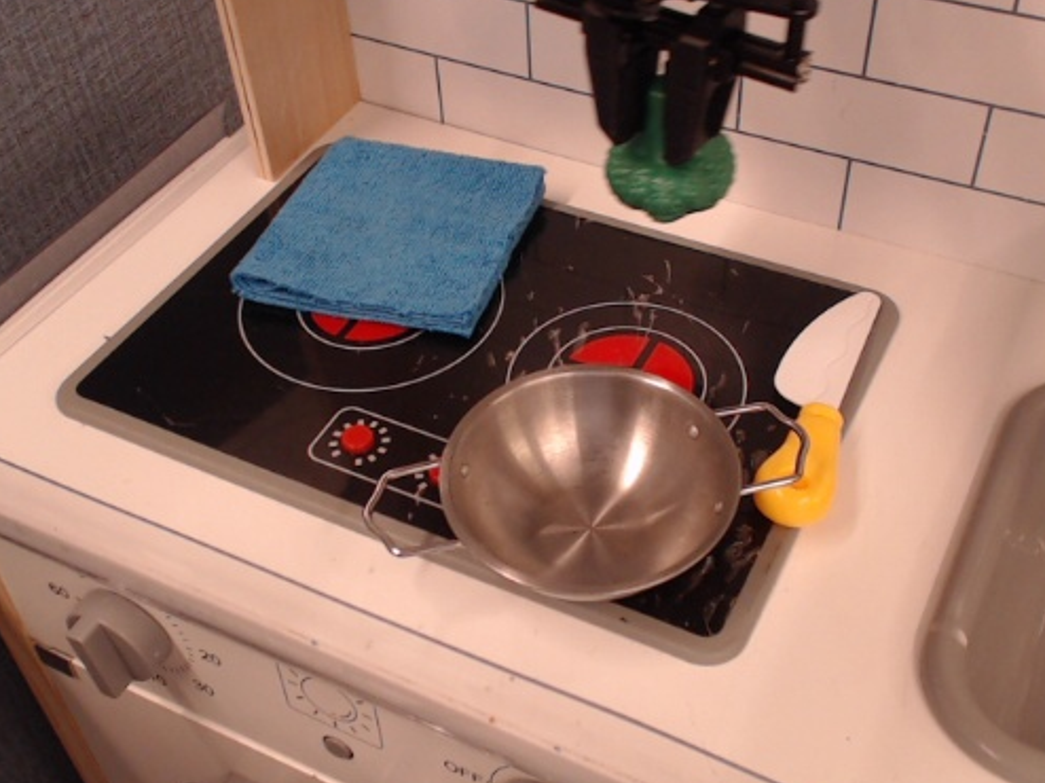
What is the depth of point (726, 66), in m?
0.422
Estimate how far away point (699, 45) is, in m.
0.411
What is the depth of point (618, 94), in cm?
44.8
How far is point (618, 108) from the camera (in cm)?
45.2
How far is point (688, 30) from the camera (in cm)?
41.4
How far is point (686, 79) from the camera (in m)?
0.422
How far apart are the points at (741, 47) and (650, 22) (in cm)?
3.4
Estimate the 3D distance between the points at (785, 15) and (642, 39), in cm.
5.8
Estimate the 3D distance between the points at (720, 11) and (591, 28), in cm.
4.5
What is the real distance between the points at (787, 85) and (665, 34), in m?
0.046
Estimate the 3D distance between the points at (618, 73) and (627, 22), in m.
0.018
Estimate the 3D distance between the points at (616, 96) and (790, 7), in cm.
7.5
